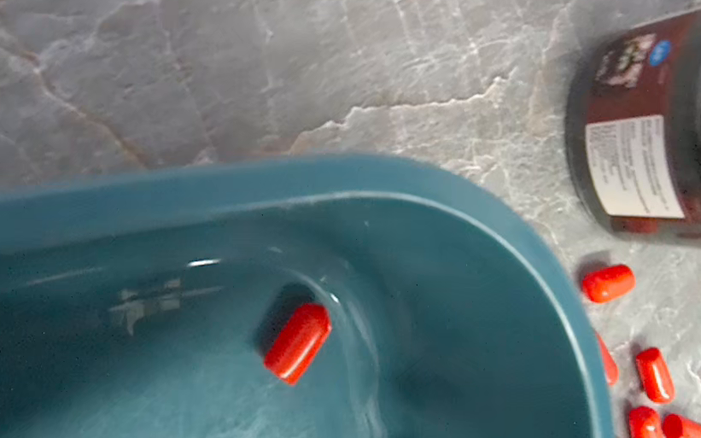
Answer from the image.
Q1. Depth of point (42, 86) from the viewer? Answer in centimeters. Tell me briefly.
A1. The depth is 11.7 centimetres.

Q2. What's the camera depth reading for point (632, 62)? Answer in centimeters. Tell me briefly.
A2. I'd estimate 16.8 centimetres.

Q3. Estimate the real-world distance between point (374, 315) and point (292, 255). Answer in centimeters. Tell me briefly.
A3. Best guess: 2.5 centimetres.

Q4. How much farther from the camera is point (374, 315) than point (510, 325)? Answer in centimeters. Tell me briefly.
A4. Depth difference is 3.8 centimetres.

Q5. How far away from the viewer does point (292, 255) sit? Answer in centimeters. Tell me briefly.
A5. I'd estimate 13.8 centimetres.

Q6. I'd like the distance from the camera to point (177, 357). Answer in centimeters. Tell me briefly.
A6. Looks like 13.0 centimetres.

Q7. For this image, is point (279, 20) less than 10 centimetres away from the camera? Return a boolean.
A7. false

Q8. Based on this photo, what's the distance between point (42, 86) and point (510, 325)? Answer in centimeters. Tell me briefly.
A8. Straight line: 10.3 centimetres.

